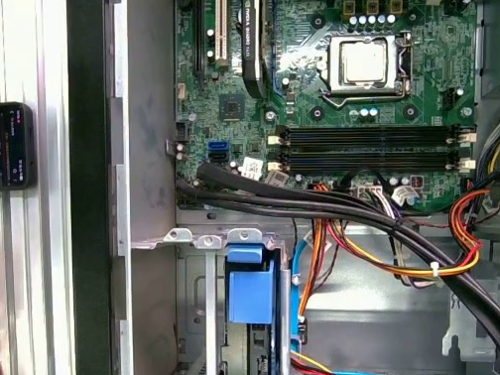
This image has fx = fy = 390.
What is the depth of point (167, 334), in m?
0.322
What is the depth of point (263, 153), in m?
0.332
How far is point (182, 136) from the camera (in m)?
0.332
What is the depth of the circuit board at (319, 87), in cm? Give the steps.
True size ≈ 24.3 cm
Opposite edges: (177, 89), (473, 86)
Size in pixels = √((473 - 177)² + (89 - 86)²) = 296 px
Distance = focal length · true size / size in pixels = 390 · 24.3 / 296 = 32.0 cm
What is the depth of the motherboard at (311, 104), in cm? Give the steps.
True size ≈ 24.5 cm
Opposite edges: (177, 104), (473, 104)
Size in pixels = 473 - 177 = 296 px
Distance = focal length · true size / size in pixels = 390 · 24.5 / 296 = 32.3 cm
